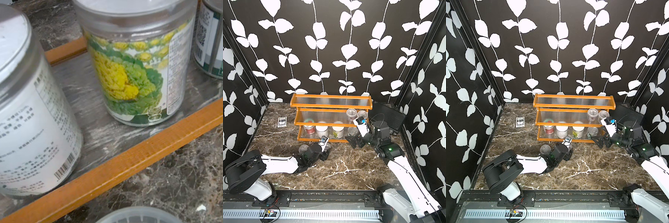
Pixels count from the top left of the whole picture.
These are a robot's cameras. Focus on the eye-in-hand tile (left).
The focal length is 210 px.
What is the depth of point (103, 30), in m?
0.12
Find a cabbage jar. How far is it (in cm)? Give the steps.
Position in the image: (135, 54)
Edge pixels: (86, 42), (191, 42)
Apparent size = 191 - 86 = 105 px
Real size ≈ 7.1 cm
Depth = focal length × real size / apparent size = 210 × 7.1 / 105 = 14.2 cm
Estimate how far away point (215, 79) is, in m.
0.22
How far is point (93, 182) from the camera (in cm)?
16.4
